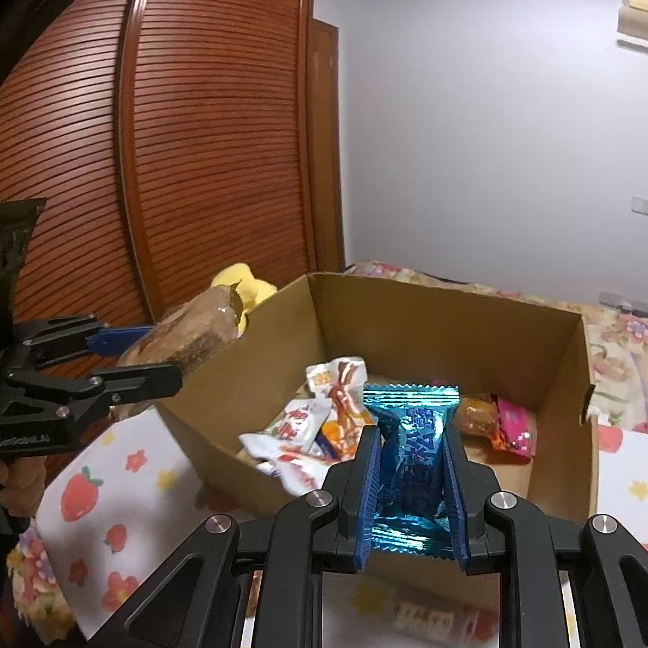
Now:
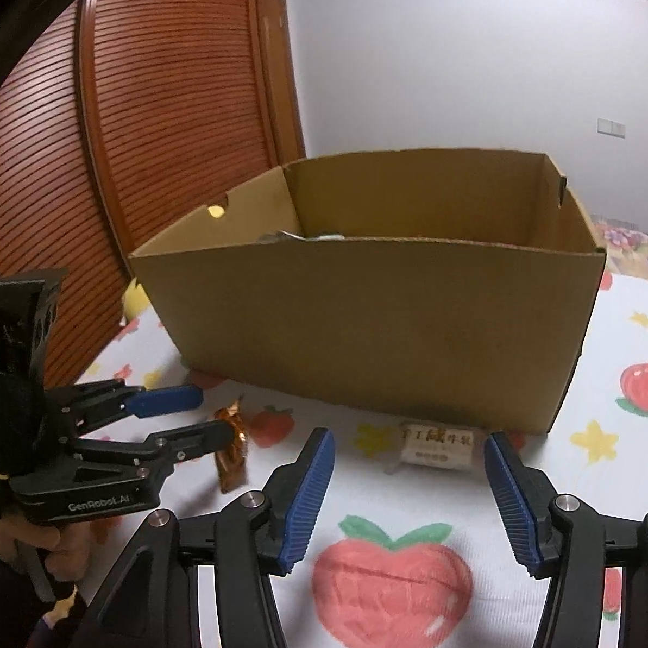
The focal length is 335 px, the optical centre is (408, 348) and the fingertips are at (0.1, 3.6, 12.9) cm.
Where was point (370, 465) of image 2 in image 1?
[364, 623]
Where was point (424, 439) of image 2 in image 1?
[412, 616]
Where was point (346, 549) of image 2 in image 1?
out of view
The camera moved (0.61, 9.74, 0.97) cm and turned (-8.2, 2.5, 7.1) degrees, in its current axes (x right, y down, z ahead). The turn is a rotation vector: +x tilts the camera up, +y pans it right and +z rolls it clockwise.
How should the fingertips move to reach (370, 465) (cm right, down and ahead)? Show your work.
In image 1: (364, 623)
Lens distortion: too large to triangulate
Depth ≈ 18.7 cm
Right of the camera ≈ -2.2 cm
Down from the camera ≈ 6.8 cm
From the fingertips = (right, down, depth) − fingertips = (-2.2, 6.8, 18.7) − (0.1, 3.6, 12.9) = (-2.3, 3.2, 5.8) cm
Is that point where the fingertips would close? no
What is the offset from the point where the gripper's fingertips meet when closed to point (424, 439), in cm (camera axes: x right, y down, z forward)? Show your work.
In image 1: (412, 616)
Lens distortion: too large to triangulate
Depth ≈ 18.0 cm
Right of the camera = (x − centre x) × depth ÷ focal length = (424 − 408) × 18.0 ÷ 335 = 0.9 cm
Down from the camera = (y − centre y) × depth ÷ focal length = (439 − 348) × 18.0 ÷ 335 = 4.9 cm
From the fingertips = (right, down, depth) − fingertips = (0.9, 4.9, 18.0) − (0.1, 3.6, 12.9) = (0.8, 1.3, 5.1) cm
Is that point where the fingertips would close? no
